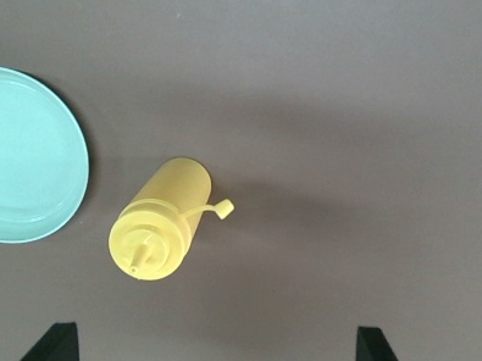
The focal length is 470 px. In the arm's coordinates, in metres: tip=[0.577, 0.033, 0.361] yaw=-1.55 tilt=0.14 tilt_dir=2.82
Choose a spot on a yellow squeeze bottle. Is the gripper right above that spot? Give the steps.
Yellow squeeze bottle: at (150, 235)
Going straight down, the gripper lands at: (254, 138)
Error right in the picture ≈ -0.077 m
Error up in the picture ≈ -0.045 m
Picture right, in the arm's axes = (cos(yaw), sin(yaw)) = (cos(-1.55), sin(-1.55)) = (0.021, -1.000)
Picture up, in the arm's axes = (-sin(yaw), cos(yaw)) = (1.000, 0.021)
Move = error right · picture right + error up · picture up = -0.077 · (0.021, -1.000) + (-0.045) · (1.000, 0.021) = (-0.047, 0.076) m
Target = tip + move = (0.577, 0.033) + (-0.047, 0.076) = (0.530, 0.109) m
Length of the move = √((-0.047)² + 0.076²) = 0.089 m
Lined up (within 0.02 m)? 0.089 ≥ 0.02, so no
